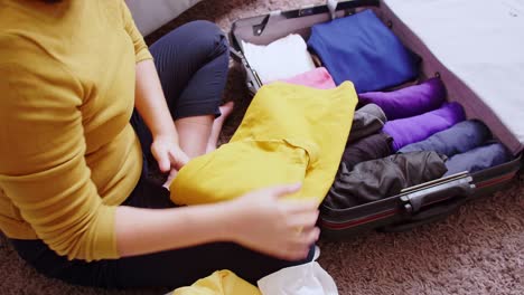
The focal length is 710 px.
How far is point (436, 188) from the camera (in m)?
1.49
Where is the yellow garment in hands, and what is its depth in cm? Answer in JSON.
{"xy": [275, 146], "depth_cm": 144.2}
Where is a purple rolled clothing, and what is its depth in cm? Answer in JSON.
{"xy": [408, 100], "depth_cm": 169.9}
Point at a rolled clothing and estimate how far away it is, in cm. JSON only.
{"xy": [383, 178], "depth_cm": 148.2}
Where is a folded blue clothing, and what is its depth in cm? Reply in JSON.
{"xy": [363, 53], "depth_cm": 179.3}
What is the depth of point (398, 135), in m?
1.62
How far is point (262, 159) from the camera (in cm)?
140.8
